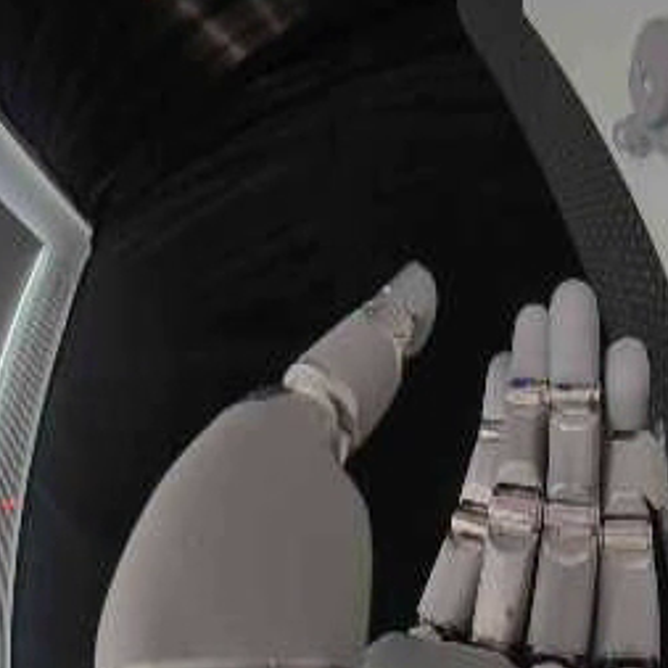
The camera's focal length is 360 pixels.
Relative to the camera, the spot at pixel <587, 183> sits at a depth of 27.8 cm.
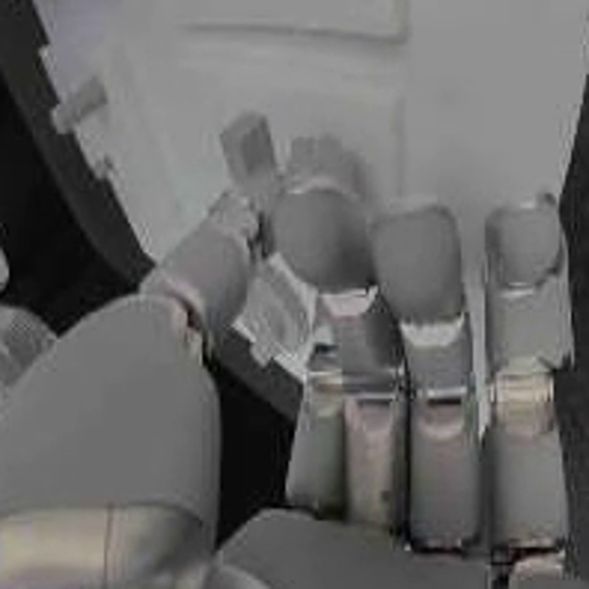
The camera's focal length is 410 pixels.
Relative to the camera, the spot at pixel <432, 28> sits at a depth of 10.0 cm.
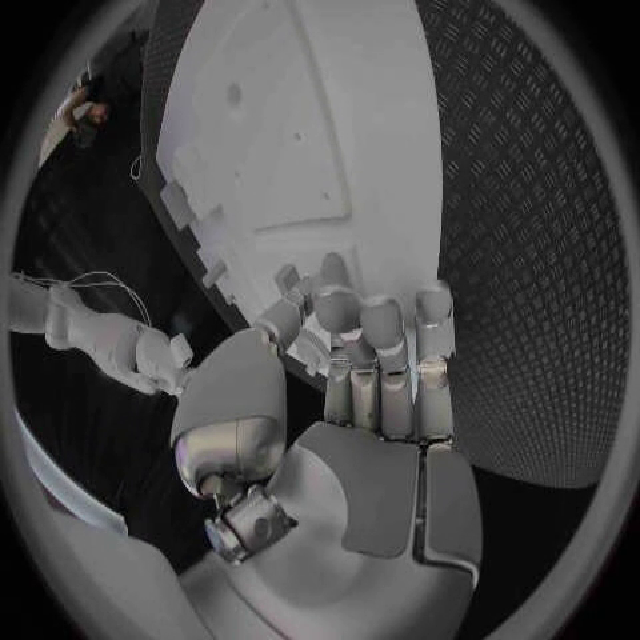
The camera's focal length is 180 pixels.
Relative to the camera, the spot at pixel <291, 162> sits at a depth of 8.9 cm.
